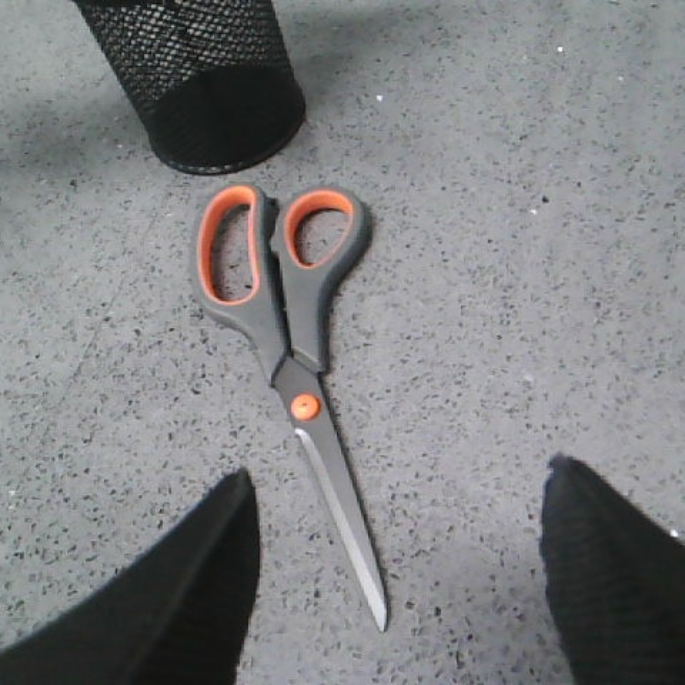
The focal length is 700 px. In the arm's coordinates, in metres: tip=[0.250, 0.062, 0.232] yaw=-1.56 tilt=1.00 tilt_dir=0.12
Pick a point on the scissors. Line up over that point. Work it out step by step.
Scissors: pixel (283, 310)
Where the gripper would land: (477, 659)
Error right in the image ≈ -0.066 m
Error up in the image ≈ 0.132 m
Image right, in the arm's axes = (cos(yaw), sin(yaw)) = (cos(-1.56), sin(-1.56)) = (0.011, -1.000)
Image up, in the arm's axes = (-sin(yaw), cos(yaw)) = (1.000, 0.011)
Move = error right × image right + error up × image up = -0.066 × (0.011, -1.000) + 0.132 × (1.000, 0.011) = (0.131, 0.067) m
New position = tip + move = (0.250, 0.062) + (0.131, 0.067) = (0.381, 0.129) m
Length of the move = √(0.131² + 0.067²) = 0.147 m
Lined up before the move (within 0.02 m)? 0.147 ≥ 0.02, so no
